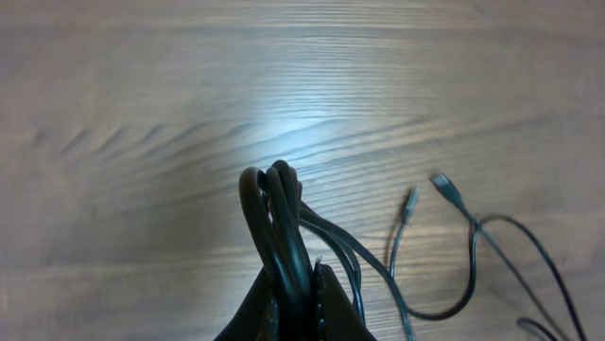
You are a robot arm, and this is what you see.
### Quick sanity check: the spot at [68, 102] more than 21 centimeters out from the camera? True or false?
true

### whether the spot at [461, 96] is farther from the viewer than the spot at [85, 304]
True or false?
true

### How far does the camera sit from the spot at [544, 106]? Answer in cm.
35.9 centimeters

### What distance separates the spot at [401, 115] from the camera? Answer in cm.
32.6 centimeters

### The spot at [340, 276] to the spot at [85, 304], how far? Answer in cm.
24.0 centimeters

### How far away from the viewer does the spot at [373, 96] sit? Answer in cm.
32.0 centimeters

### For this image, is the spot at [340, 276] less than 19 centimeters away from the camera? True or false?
false

